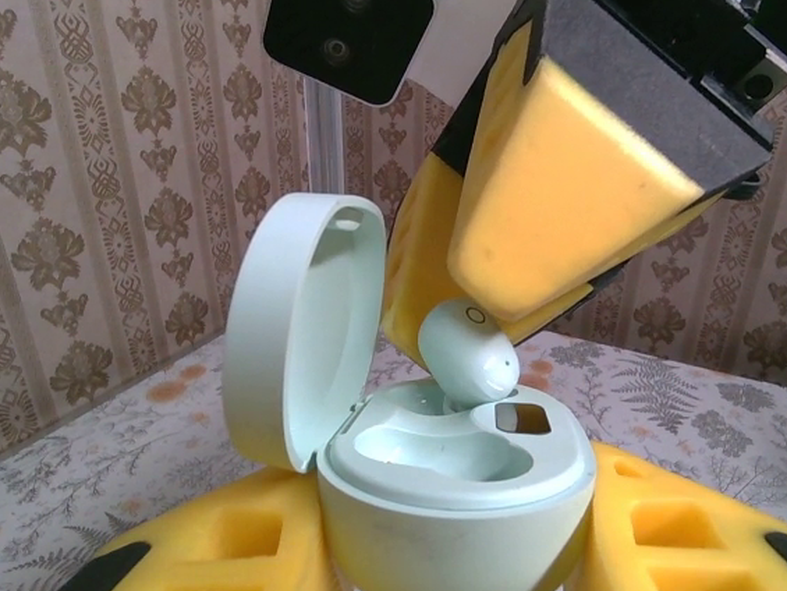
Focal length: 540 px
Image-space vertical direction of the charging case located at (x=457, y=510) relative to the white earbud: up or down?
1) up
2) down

2

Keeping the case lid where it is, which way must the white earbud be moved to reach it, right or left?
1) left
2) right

1

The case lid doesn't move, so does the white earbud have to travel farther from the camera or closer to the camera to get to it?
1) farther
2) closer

2

